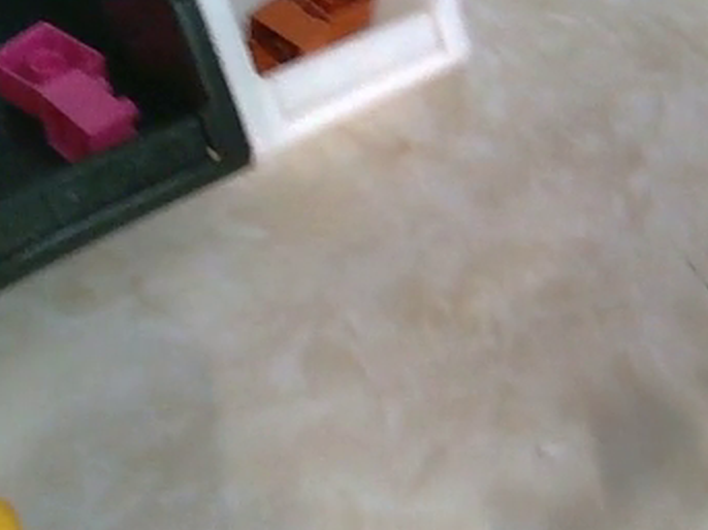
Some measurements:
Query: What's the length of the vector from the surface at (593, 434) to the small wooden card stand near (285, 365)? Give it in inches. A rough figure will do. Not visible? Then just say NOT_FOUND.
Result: NOT_FOUND
